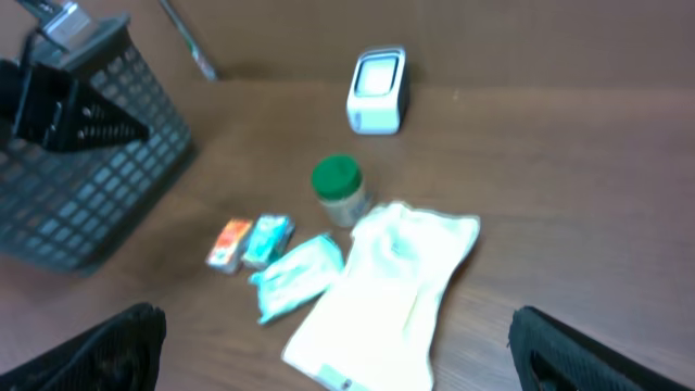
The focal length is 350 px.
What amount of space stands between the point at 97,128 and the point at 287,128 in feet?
1.35

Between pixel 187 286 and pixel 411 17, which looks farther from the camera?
pixel 411 17

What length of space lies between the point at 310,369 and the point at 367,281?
0.11 m

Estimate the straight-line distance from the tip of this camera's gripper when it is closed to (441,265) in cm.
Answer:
31.2

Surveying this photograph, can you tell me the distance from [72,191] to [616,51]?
2.718 ft

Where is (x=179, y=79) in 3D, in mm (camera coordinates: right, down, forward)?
(-503, -349, 1070)

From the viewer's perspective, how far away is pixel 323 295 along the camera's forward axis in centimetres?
41.1

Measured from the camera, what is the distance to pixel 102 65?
55.2 cm

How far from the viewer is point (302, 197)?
57.4 cm

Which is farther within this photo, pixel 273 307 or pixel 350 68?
pixel 350 68

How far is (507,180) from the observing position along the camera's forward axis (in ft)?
1.53

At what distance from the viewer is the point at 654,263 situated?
13.71 inches

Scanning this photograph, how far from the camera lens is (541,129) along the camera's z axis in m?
0.50

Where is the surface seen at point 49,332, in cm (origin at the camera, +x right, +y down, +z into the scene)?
(-47.9, 22.5, 56.6)

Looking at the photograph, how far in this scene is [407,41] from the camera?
0.62 metres

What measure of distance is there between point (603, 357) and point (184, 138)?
76.3 cm

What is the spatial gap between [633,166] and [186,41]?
1001 millimetres

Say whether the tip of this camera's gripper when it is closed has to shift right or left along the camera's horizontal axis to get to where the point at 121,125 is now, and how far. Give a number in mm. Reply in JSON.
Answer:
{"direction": "left", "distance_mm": 222}

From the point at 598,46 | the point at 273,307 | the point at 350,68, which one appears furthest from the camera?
the point at 350,68

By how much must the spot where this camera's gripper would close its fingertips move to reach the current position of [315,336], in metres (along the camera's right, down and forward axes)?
(-0.032, 0.122, 0.294)

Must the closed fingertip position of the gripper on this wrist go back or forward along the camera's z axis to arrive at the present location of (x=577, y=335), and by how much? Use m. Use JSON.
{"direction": "back", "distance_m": 0.021}

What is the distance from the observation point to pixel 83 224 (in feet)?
1.90

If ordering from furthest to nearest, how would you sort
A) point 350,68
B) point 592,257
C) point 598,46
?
point 350,68, point 598,46, point 592,257

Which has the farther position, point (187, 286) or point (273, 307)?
point (187, 286)

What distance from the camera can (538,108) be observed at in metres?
0.53

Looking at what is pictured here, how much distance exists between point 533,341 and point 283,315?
0.40 m

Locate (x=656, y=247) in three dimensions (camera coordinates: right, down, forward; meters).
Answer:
(0.319, 0.054, 0.357)
